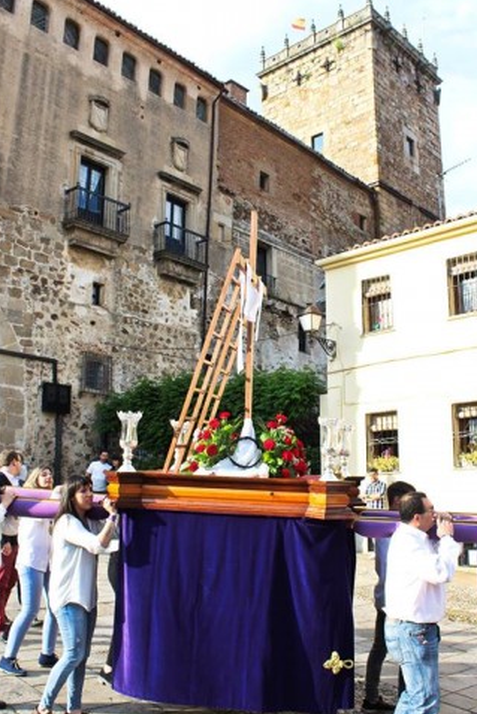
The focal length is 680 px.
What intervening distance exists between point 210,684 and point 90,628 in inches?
40.3

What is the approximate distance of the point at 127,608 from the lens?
4.14 meters

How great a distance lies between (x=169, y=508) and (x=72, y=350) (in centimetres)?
1455

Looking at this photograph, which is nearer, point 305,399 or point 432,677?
point 432,677

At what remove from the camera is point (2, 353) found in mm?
16560

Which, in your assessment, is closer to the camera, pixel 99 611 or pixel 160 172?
pixel 99 611

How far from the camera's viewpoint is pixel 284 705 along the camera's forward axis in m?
3.86

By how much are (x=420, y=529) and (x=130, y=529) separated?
1756mm

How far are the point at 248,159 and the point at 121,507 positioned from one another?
21.9m

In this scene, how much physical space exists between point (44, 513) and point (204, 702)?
1.68 meters

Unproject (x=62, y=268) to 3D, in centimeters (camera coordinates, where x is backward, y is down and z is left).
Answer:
(-1826, -236, 469)

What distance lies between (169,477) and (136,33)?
19830 mm

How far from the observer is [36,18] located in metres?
18.7

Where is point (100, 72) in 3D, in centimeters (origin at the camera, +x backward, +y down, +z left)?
(-1999, -824, 397)

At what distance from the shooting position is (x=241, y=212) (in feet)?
77.9

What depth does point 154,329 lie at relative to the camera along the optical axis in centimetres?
2029

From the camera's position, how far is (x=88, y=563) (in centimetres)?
440

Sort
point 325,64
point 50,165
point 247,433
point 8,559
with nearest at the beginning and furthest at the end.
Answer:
point 247,433 → point 8,559 → point 50,165 → point 325,64

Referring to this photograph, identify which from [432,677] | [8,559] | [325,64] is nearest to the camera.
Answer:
[432,677]

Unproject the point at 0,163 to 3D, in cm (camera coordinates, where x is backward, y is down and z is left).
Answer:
(-1724, -482, 592)

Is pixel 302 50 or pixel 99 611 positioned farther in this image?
pixel 302 50

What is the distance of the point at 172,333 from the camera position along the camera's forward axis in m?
20.8

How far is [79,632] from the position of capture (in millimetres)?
4231
